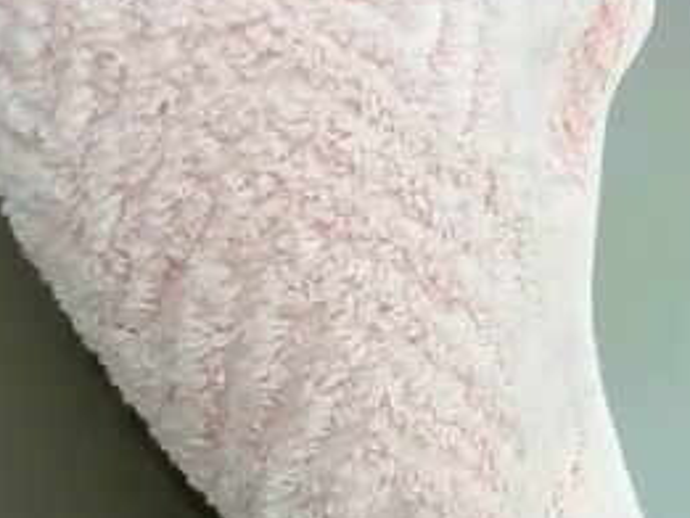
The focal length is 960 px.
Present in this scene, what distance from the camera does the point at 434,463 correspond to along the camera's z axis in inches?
4.89

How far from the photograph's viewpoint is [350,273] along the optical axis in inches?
4.99

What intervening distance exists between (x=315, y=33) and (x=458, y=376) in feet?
0.168

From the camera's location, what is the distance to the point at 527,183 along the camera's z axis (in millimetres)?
143

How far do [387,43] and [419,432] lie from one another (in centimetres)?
5.5

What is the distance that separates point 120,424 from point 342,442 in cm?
8.2

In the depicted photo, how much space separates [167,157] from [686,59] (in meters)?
0.629

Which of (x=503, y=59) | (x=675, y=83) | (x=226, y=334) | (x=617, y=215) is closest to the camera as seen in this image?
(x=226, y=334)

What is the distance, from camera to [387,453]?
0.123 meters

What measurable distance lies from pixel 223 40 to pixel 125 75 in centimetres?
1.4

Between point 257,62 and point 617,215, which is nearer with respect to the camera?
point 257,62

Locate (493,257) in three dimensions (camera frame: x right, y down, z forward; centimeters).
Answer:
(2.1, 0.0, 13.5)

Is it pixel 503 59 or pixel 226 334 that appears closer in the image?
pixel 226 334

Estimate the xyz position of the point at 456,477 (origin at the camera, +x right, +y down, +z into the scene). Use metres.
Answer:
(0.015, 0.029, 0.124)

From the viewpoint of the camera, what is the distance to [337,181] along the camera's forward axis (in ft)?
0.421

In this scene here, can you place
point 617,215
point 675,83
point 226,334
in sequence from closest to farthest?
point 226,334
point 617,215
point 675,83

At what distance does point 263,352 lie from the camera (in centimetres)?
12.5

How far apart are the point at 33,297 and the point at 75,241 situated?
56 mm

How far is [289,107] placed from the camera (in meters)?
0.128

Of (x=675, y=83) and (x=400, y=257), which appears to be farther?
(x=675, y=83)

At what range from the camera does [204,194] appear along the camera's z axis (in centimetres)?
12.5

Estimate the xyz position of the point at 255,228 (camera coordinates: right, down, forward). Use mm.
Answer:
(-12, -4, 126)

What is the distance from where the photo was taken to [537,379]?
0.445 feet
